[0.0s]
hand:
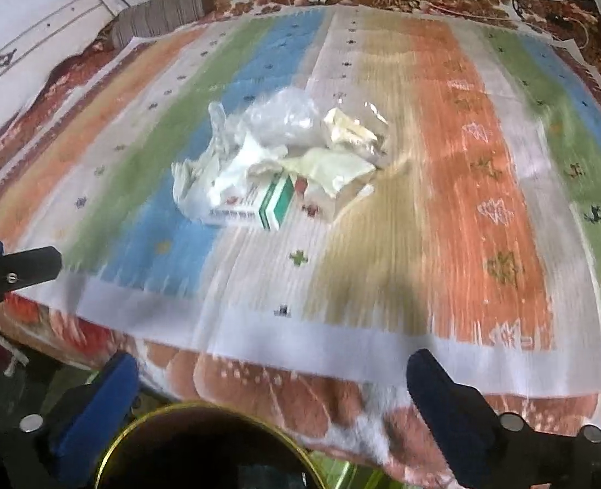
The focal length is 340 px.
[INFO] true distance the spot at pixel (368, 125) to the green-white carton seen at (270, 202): 190 mm
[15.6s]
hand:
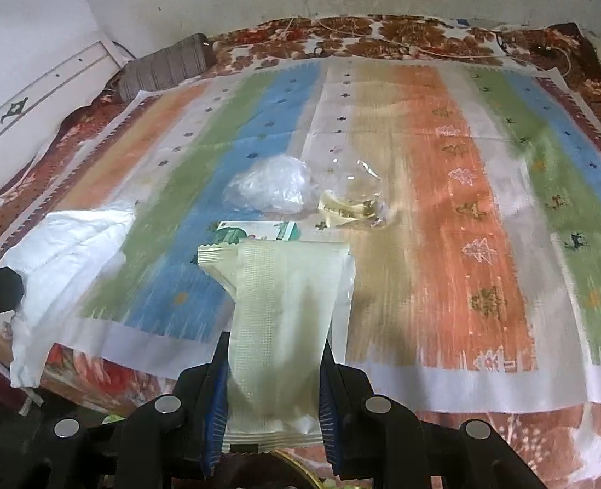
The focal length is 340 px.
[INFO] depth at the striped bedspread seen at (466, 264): 335 mm
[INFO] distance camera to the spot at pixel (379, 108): 610 mm
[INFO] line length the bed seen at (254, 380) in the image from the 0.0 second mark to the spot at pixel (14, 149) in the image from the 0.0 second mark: 848 mm
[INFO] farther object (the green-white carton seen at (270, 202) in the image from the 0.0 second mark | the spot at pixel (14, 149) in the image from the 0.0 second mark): The spot at pixel (14, 149) in the image from the 0.0 second mark
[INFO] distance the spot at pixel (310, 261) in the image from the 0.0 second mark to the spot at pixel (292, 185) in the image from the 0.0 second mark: 87 mm
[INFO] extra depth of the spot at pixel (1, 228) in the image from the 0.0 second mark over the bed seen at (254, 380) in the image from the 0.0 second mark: 156 mm
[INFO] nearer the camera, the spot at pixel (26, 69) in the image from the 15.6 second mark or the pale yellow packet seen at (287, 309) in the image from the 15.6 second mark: The pale yellow packet seen at (287, 309) in the image from the 15.6 second mark
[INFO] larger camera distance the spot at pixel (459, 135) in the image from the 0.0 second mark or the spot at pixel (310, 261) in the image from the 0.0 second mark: The spot at pixel (459, 135) in the image from the 0.0 second mark
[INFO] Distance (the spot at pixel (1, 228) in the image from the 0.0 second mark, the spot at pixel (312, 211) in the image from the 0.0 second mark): 520 mm
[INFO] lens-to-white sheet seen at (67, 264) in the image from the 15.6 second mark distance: 120 mm
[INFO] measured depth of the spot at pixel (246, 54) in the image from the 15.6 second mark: 1004 mm
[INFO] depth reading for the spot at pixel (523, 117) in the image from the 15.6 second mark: 535 mm
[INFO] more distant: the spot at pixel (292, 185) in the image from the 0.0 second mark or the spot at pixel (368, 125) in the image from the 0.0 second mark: The spot at pixel (368, 125) in the image from the 0.0 second mark
